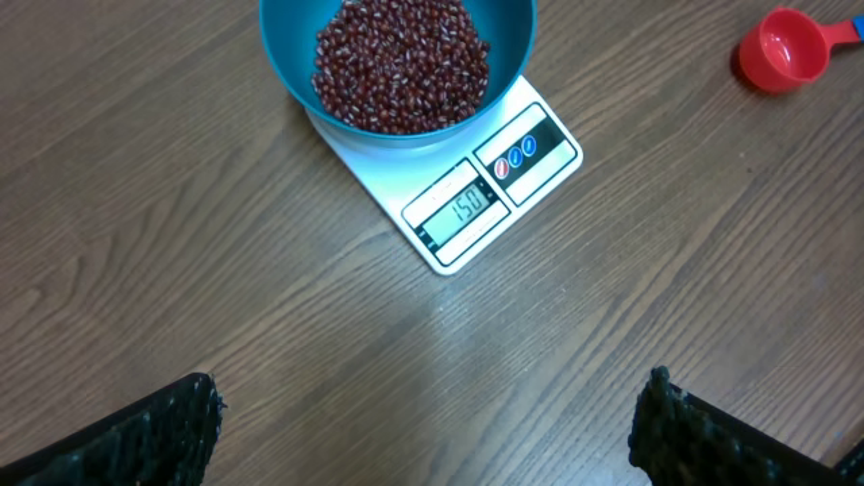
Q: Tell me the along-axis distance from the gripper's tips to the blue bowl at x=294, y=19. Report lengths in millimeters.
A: About 259 millimeters, forward only.
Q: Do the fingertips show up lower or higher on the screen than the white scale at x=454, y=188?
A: In the image, the fingertips appear lower than the white scale at x=454, y=188.
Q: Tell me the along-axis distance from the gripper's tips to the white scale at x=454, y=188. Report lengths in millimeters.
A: About 249 millimeters, forward only.
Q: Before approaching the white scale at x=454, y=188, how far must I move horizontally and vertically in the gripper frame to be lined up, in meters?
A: You'd move 0.015 meters to the right and 0.037 meters down.
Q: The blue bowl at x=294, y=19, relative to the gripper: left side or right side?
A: Left for the blue bowl at x=294, y=19.
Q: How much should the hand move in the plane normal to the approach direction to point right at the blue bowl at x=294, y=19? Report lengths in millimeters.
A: To line the gripper up with the blue bowl at x=294, y=19 in its own frame, it should move 94 millimeters to the left and 79 millimeters up.
